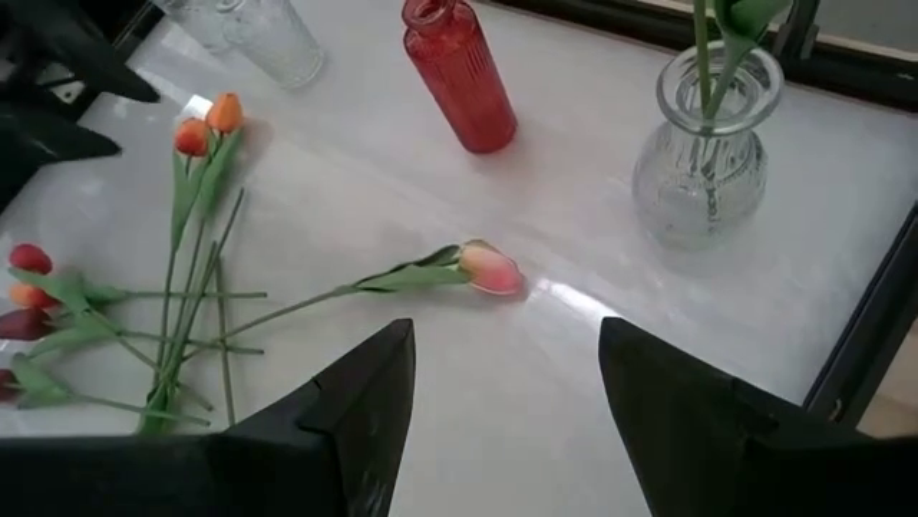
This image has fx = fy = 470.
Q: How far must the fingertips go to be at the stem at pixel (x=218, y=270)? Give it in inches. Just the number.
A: 16.5
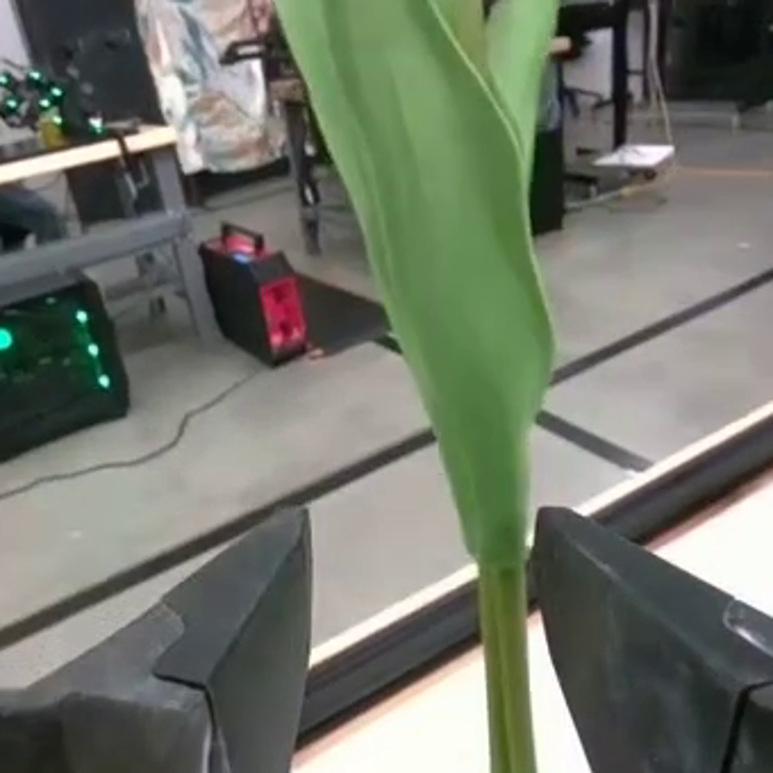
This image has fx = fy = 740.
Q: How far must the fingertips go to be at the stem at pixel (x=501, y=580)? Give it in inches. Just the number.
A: 0.7
